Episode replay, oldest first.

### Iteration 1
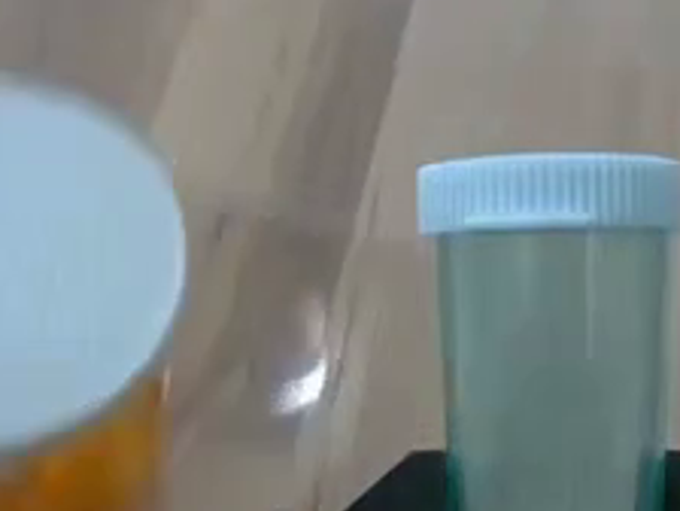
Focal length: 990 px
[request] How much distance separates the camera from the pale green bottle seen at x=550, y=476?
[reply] 9 cm
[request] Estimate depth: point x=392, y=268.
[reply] 21 cm
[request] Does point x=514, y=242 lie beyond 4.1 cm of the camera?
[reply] Yep

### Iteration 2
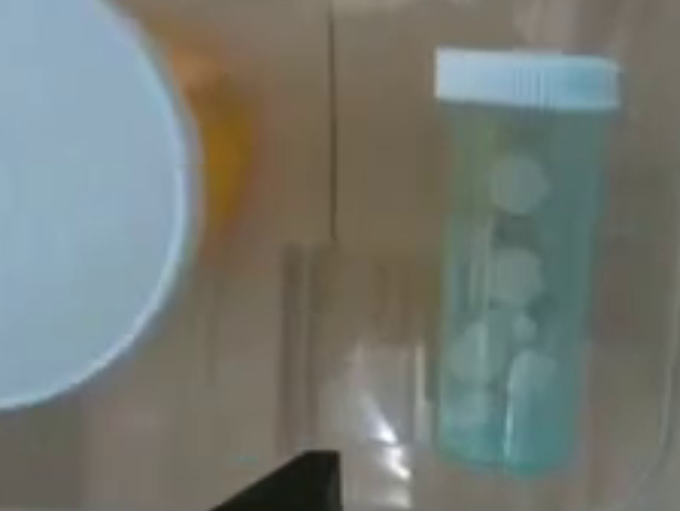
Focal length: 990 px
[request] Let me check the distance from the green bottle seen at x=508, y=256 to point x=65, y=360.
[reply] 9 cm
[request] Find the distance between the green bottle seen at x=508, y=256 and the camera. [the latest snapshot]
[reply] 17 cm

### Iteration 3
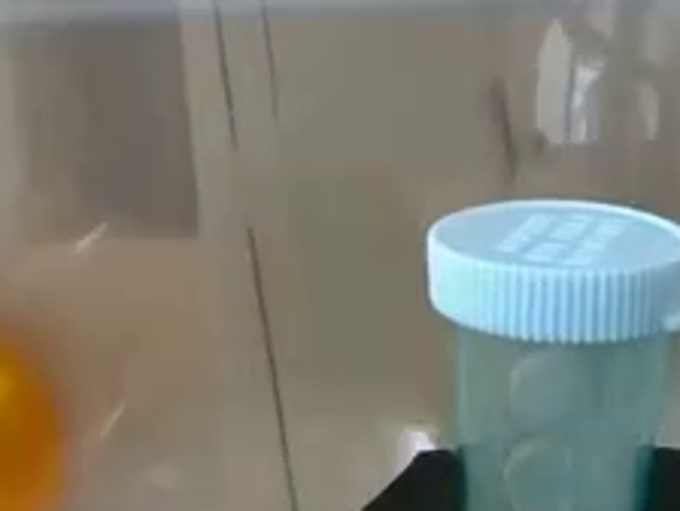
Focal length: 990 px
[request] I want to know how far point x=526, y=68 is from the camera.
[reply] 12 cm

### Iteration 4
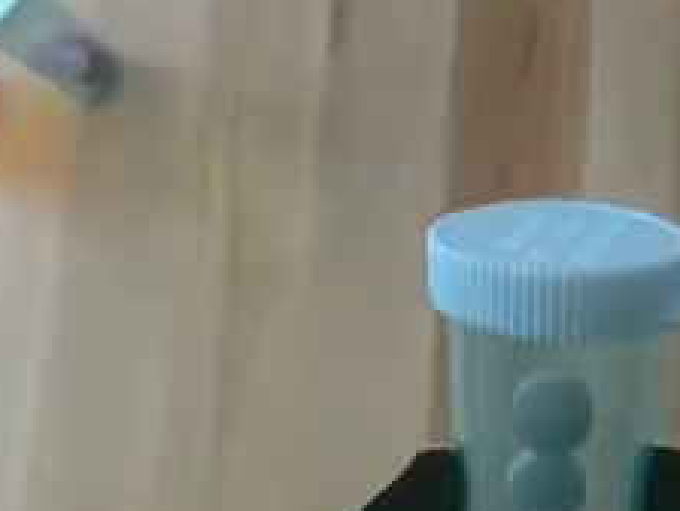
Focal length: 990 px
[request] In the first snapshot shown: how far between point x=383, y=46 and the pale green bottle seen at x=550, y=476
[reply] 16 cm
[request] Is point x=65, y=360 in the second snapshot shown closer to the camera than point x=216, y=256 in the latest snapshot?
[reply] Yep
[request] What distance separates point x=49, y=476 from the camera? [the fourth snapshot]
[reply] 34 cm
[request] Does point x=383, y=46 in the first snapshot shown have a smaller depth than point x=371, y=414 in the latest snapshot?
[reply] Yep
